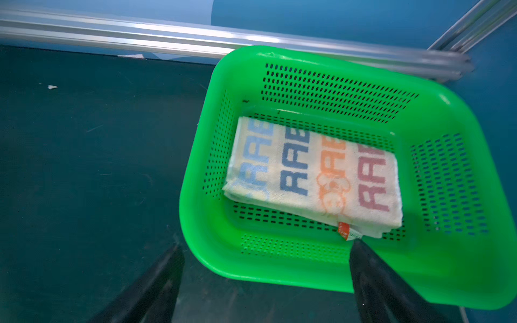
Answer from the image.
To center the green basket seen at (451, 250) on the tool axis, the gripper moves 25.2cm right and 12.9cm down.
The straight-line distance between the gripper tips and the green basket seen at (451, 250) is 29.7cm.
